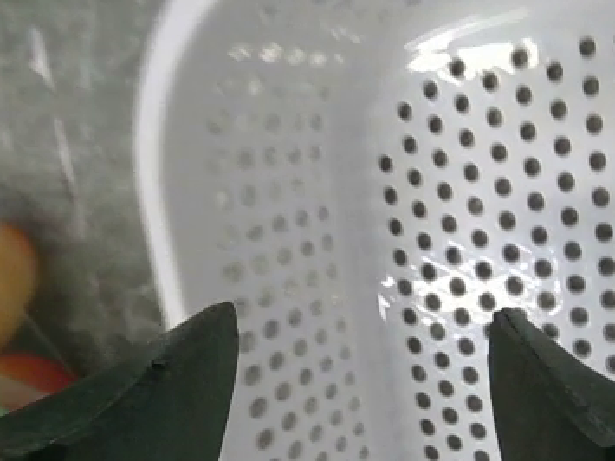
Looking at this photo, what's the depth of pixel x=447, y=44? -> 0.226 m
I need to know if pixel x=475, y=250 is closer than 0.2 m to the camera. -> nope
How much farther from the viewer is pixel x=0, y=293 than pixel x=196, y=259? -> 0.119 m
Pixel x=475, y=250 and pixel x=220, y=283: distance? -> 0.092 m
